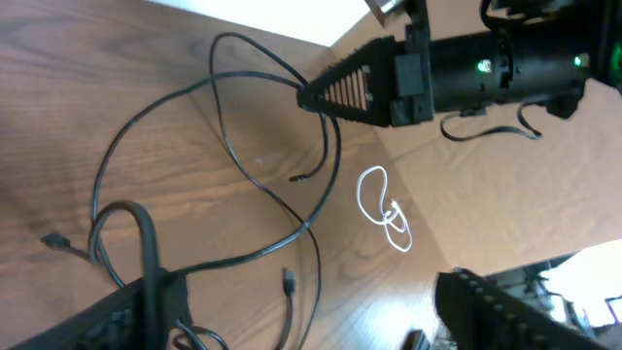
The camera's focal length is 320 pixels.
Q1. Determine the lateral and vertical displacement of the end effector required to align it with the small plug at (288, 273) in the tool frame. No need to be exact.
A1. Left: 4 cm, down: 26 cm.

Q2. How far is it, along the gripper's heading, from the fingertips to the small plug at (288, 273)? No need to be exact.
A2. About 29 cm.

